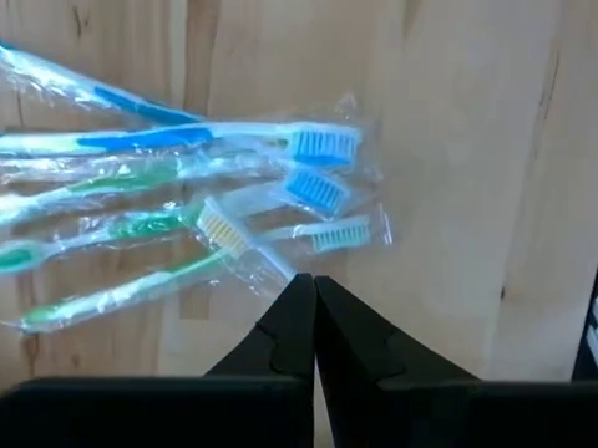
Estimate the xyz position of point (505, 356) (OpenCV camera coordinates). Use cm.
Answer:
(12.1, 7.8, 24.4)

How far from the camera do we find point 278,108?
0.658ft

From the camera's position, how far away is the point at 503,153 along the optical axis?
0.22 m

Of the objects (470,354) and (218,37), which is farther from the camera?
(470,354)

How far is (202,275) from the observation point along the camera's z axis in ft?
0.70

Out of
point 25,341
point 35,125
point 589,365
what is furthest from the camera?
point 589,365

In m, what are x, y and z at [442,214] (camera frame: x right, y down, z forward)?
(0.077, -0.005, 0.222)

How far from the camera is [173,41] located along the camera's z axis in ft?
0.62

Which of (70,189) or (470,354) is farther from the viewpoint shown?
(470,354)

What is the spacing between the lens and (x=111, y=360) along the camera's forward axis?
217 millimetres

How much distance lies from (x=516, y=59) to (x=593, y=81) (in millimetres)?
44

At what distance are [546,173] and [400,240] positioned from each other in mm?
85

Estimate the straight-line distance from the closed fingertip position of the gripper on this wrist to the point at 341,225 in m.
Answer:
0.11

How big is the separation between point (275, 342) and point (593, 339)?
9.69 inches

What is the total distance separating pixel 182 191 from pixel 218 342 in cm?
8.7

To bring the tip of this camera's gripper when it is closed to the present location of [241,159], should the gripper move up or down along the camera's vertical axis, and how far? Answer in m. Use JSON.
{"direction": "up", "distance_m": 0.052}

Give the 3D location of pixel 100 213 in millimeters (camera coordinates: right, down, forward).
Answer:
(-100, -5, 197)

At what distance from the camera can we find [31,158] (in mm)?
188

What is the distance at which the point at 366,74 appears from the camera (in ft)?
0.66

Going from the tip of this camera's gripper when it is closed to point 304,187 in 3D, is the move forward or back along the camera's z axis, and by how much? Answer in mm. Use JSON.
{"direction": "forward", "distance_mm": 96}

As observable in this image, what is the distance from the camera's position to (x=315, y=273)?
8.66 inches

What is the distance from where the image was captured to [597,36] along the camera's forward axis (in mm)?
212

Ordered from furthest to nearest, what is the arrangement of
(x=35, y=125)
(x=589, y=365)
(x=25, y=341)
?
(x=589, y=365) → (x=25, y=341) → (x=35, y=125)

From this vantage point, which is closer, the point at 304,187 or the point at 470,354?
the point at 304,187

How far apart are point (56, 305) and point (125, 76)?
0.12 meters

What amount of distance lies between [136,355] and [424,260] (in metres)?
0.17

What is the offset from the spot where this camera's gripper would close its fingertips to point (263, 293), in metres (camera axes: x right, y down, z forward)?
(-0.022, 0.018, 0.109)
